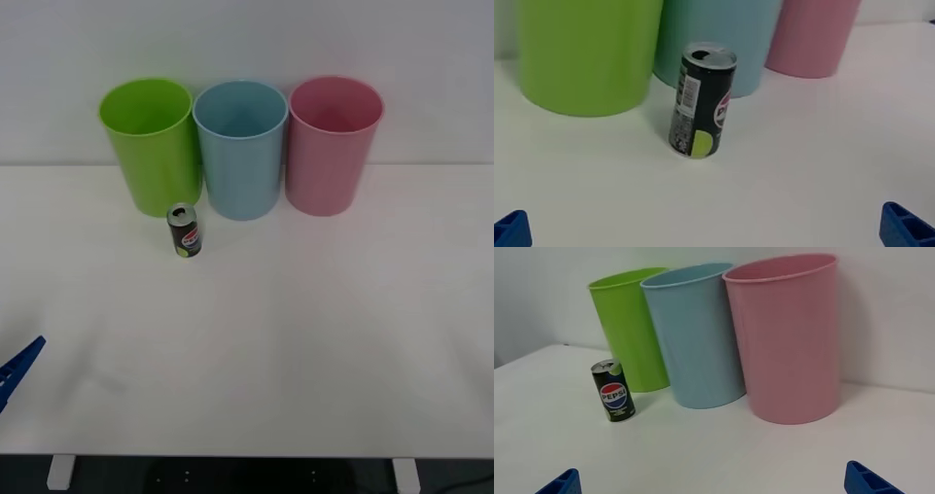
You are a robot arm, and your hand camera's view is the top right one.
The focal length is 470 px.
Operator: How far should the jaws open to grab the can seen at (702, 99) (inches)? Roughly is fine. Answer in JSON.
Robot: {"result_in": 2}
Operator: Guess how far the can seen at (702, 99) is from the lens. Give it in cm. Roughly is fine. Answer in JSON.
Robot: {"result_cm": 43}
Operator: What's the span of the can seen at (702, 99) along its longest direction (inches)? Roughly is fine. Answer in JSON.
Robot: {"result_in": 4}
